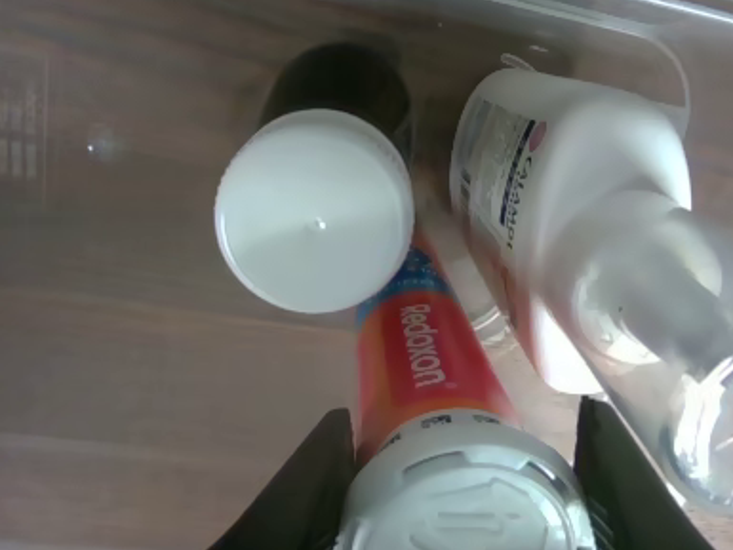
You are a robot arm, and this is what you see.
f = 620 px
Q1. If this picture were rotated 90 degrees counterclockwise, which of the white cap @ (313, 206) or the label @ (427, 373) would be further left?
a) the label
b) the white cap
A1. b

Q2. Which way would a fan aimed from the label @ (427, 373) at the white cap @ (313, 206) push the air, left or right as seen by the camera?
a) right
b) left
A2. b

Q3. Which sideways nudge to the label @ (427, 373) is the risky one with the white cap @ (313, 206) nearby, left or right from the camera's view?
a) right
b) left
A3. b

